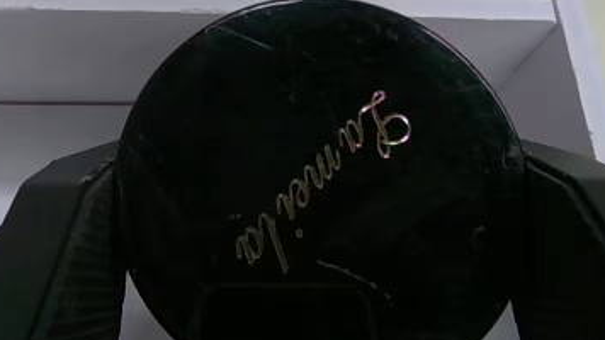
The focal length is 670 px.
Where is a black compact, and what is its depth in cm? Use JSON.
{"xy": [320, 196], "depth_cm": 7.8}
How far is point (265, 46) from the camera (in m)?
0.08
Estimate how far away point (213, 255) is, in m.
0.08
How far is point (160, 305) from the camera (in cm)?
7.8
